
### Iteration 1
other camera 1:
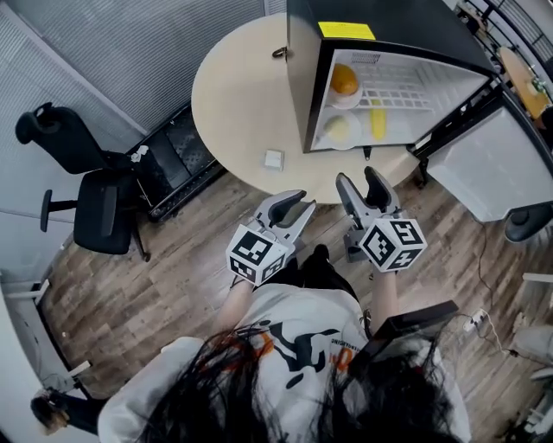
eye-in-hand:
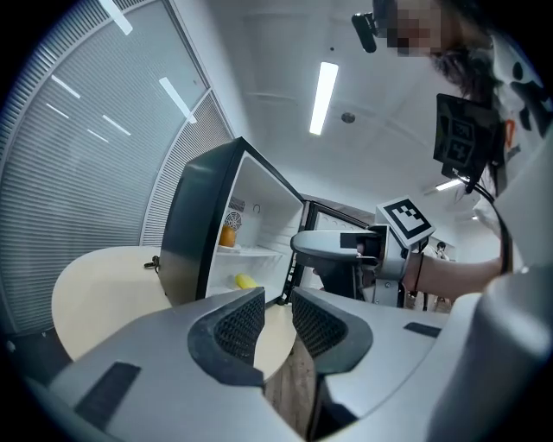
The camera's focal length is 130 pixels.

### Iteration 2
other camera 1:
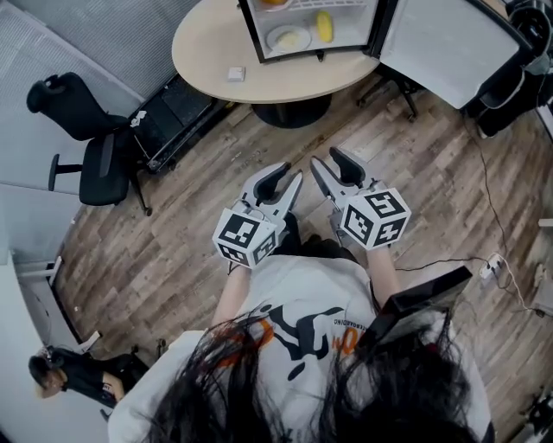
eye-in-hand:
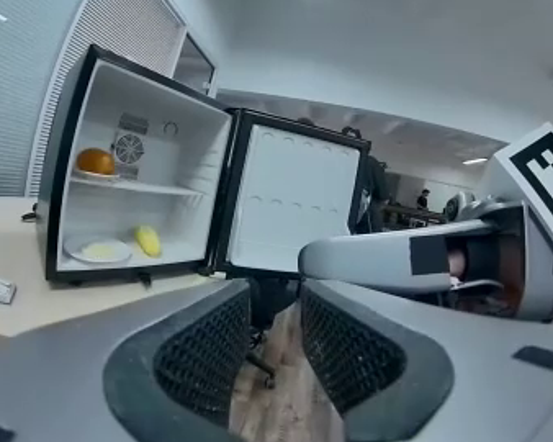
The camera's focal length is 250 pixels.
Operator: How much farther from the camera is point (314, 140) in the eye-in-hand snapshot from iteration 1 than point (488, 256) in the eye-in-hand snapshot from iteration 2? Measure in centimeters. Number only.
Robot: 265
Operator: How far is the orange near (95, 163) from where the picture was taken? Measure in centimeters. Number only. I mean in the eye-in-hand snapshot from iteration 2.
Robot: 45
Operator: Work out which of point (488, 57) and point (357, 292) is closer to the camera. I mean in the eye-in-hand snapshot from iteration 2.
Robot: point (357, 292)
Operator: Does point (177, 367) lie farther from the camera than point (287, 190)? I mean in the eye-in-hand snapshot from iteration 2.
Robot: Nope
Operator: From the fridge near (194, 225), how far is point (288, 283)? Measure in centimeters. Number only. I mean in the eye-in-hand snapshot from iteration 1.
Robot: 44
